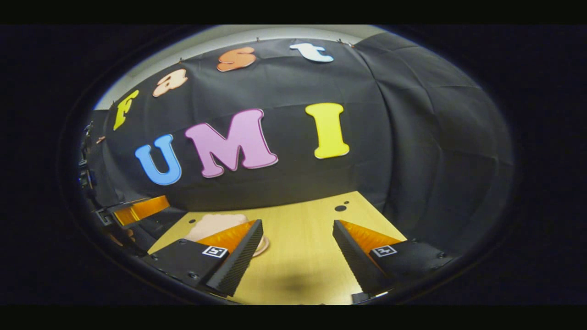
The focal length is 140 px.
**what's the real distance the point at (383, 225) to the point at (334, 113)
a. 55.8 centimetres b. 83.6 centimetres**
a. 55.8 centimetres

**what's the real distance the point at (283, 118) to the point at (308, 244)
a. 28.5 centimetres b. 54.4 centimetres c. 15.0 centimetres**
b. 54.4 centimetres

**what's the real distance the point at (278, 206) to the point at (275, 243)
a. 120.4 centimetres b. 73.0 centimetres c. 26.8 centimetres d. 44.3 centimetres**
c. 26.8 centimetres

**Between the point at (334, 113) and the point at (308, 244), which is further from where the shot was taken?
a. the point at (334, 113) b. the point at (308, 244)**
a. the point at (334, 113)

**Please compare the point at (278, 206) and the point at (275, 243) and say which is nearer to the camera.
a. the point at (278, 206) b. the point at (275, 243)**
b. the point at (275, 243)

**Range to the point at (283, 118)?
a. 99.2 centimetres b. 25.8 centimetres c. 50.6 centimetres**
c. 50.6 centimetres

